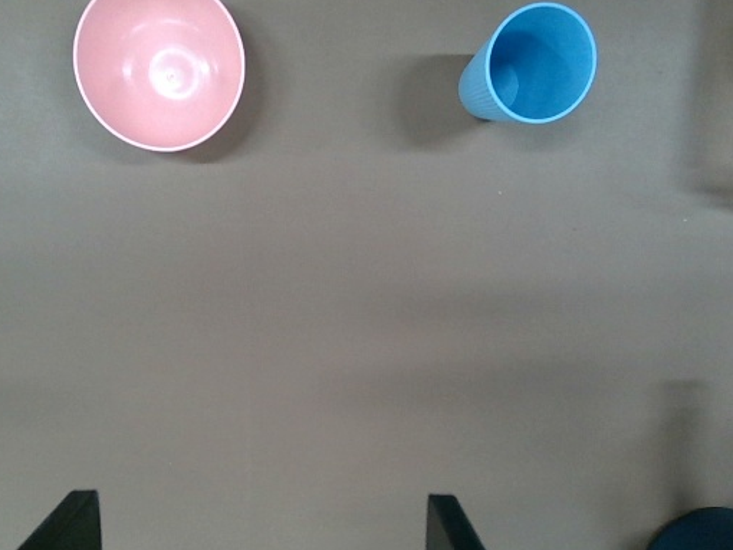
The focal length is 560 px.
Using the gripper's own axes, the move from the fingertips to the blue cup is 0.21 m right, 0.22 m up and 0.33 m forward.
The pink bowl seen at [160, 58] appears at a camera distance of 0.47 m.
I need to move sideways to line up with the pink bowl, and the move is 0.11 m left.
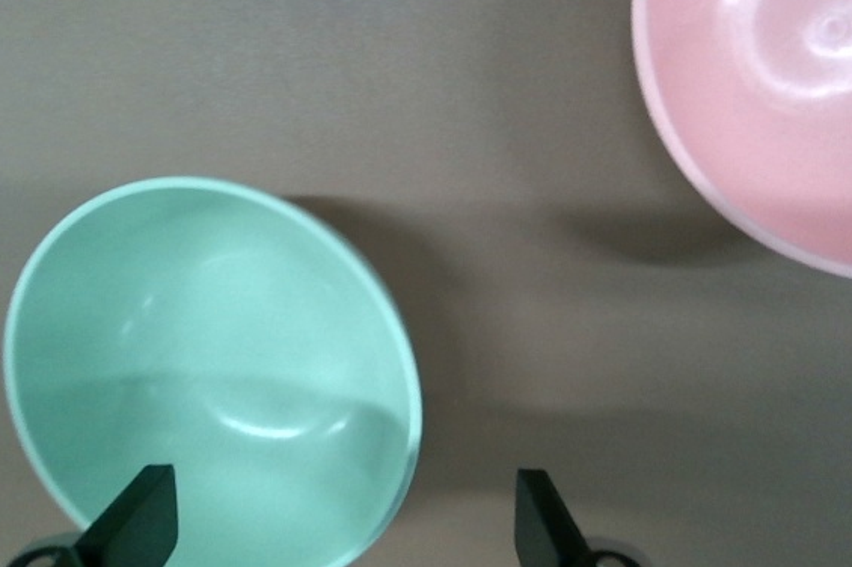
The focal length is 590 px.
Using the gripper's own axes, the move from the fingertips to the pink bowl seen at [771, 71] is 0.12 m right, 0.12 m up and 0.01 m forward.
